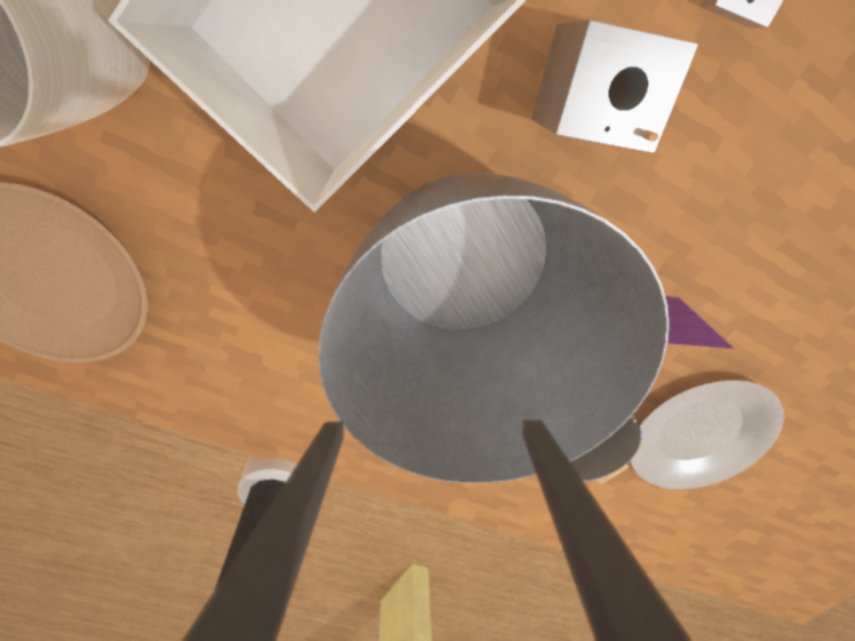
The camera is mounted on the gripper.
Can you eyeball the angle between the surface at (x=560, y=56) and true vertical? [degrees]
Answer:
about 0 degrees
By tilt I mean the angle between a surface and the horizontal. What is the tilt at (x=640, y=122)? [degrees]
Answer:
about 1 degree
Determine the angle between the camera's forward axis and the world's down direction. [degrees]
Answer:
about 31 degrees
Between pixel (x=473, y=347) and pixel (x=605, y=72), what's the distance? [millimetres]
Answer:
about 253 millimeters
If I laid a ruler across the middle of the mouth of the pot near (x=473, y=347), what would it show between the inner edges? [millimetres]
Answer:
about 213 millimeters
